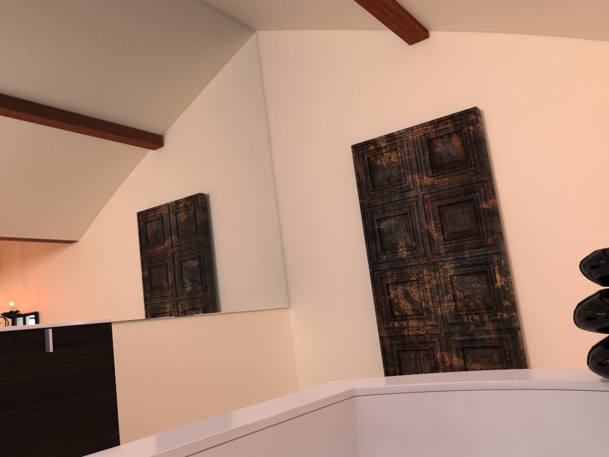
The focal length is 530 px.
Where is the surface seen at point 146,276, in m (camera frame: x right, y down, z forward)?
(-0.66, 0.11, 2.19)

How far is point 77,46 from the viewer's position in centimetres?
216

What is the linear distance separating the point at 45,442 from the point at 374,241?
1.65 m

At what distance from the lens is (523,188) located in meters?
2.23

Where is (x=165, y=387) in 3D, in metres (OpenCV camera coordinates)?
(-0.58, 0.57, 2.20)

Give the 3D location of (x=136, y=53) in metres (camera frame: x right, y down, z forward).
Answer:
(-0.77, -0.90, 2.41)

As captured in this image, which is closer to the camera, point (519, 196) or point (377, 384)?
point (377, 384)

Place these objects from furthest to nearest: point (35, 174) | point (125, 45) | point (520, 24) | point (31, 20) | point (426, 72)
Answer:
point (426, 72)
point (125, 45)
point (520, 24)
point (31, 20)
point (35, 174)

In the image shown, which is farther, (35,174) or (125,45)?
(125,45)

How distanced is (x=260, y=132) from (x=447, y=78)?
3.55ft

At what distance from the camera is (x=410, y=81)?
2.58 m

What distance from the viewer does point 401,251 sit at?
2479mm

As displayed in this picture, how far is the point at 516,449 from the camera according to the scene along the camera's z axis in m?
0.88

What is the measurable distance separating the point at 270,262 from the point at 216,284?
17.2 inches

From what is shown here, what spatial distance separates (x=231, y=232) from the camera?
8.70 feet

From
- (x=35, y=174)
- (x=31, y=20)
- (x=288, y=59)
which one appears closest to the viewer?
(x=35, y=174)

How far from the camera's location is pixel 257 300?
2.72m

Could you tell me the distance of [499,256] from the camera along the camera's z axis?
222cm

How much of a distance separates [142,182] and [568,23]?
183cm

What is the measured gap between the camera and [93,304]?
198 cm

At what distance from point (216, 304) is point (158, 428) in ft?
1.99

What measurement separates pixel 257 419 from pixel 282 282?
211cm
